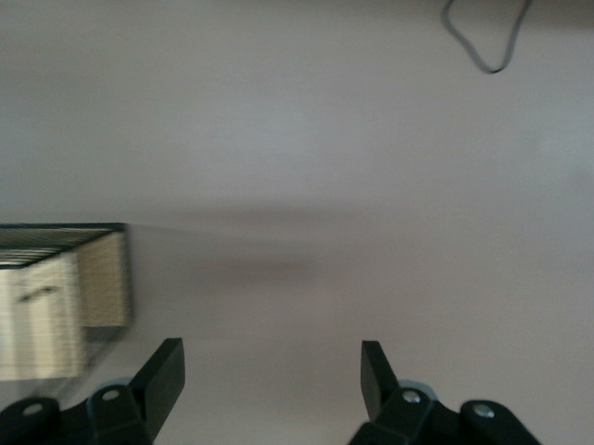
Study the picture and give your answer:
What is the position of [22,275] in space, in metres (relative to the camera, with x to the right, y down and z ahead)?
(-0.300, 0.056, 0.386)

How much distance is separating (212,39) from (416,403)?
54.9 centimetres

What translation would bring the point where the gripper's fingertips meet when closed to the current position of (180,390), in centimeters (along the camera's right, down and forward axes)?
(-3.9, 1.0, -1.4)

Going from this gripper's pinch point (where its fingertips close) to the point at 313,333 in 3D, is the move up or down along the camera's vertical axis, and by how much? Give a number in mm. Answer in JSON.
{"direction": "down", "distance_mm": 124}

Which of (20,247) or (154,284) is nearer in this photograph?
(20,247)

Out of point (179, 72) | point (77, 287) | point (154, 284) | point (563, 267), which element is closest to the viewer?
point (77, 287)

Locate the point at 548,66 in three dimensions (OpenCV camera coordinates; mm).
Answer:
(400, -253, 570)

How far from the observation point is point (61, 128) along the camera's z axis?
51.9 centimetres

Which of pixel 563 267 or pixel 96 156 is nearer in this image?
pixel 96 156

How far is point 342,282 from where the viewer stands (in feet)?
1.943

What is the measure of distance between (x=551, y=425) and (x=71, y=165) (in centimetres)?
95.1

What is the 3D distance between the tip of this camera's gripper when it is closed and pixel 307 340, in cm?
46.0

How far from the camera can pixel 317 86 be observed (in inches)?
21.37

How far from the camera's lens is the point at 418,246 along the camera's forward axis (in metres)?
0.595

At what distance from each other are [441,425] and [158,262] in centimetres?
52.8

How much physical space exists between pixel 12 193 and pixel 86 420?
0.566 m

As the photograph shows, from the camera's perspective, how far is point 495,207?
59.7 cm

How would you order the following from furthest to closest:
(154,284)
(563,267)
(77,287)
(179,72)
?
1. (563,267)
2. (154,284)
3. (179,72)
4. (77,287)

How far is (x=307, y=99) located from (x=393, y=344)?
43.0 centimetres

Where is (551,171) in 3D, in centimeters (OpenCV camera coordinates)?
(42.3, -8.9, 59.6)

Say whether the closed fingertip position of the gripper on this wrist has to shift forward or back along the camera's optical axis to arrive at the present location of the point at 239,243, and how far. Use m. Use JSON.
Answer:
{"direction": "forward", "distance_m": 0.404}

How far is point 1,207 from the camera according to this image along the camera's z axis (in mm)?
527

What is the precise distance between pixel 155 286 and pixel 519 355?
0.646 meters

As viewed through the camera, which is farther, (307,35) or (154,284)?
(154,284)

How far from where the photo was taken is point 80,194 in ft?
1.756

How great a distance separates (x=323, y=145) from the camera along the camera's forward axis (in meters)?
0.556

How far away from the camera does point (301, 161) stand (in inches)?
21.93
